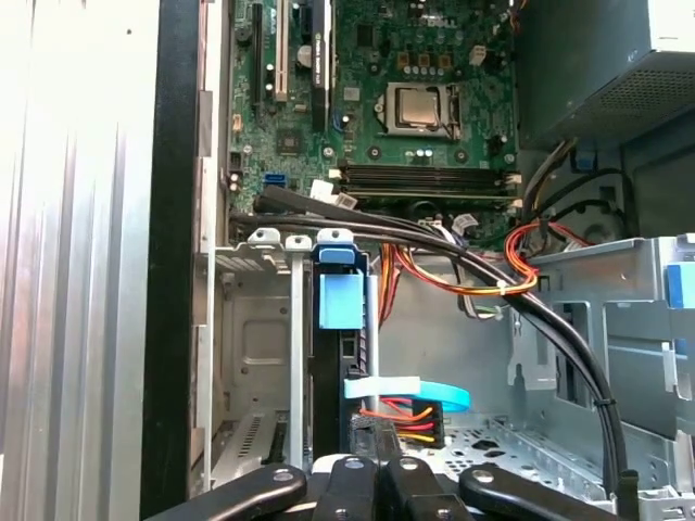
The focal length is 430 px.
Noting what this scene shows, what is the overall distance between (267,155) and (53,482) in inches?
12.04

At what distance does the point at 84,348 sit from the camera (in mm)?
340

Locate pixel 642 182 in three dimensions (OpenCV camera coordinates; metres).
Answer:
(0.254, -0.072, 0.367)

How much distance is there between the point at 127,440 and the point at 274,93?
0.300m

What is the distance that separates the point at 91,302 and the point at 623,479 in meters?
0.374

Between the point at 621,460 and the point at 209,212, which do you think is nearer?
the point at 209,212

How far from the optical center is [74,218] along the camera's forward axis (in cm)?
34.9

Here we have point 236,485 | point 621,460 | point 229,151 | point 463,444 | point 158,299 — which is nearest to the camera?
point 236,485

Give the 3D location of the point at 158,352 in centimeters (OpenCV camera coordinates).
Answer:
(-7.9, 3.6, 17.9)

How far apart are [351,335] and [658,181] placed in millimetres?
307

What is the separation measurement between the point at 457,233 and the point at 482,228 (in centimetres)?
3.1

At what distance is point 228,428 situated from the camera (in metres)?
0.331

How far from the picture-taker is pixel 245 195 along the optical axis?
345 mm

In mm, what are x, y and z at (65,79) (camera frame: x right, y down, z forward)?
(-239, -158, 360)

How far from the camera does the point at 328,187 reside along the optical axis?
0.926 ft

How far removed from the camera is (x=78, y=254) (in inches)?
13.65

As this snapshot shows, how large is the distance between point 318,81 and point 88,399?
0.986ft

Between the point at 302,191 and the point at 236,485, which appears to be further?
the point at 302,191

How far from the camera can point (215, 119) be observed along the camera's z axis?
0.198 meters

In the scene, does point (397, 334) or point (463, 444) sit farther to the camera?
point (397, 334)

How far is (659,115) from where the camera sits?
12.47 inches

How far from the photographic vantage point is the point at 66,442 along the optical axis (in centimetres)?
33.3

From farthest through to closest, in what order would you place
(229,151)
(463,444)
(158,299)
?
(229,151)
(463,444)
(158,299)
